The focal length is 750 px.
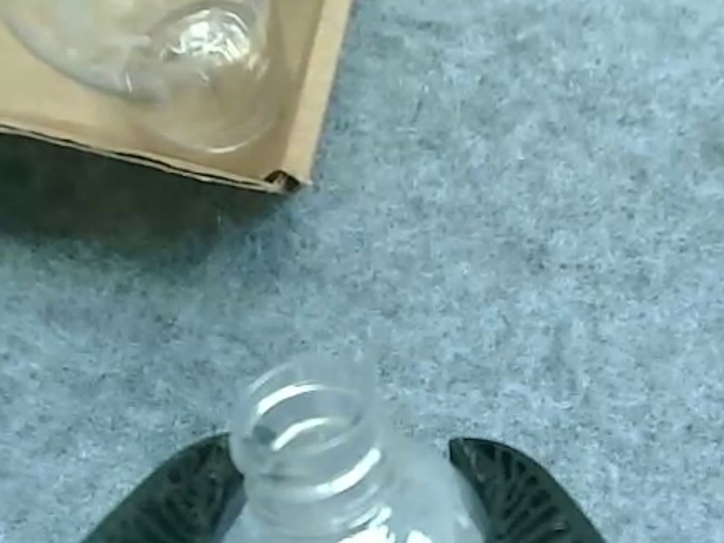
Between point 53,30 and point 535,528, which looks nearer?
point 535,528

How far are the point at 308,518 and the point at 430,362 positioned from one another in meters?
0.091

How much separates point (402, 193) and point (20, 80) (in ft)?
0.318

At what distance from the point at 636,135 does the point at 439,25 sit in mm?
59

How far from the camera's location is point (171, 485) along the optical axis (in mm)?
108

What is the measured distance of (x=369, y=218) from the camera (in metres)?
0.195

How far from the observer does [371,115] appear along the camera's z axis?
7.64 inches

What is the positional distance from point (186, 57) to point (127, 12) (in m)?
0.018

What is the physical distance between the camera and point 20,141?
0.190 meters

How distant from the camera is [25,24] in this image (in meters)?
0.187

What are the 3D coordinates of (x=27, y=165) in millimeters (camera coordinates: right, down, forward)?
(-82, -26, 190)

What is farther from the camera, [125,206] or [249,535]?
[125,206]

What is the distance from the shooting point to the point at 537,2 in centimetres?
19.6

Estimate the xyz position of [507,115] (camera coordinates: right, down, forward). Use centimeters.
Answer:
(3.8, -4.1, 19.6)

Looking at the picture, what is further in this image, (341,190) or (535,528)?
(341,190)

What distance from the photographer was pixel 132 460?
19.3 centimetres

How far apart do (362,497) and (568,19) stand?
0.464 feet

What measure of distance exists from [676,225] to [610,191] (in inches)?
0.81

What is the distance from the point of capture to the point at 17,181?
190mm

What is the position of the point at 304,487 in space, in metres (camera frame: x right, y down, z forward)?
(-0.009, 0.032, 0.111)

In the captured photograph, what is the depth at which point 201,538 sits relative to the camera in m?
0.101
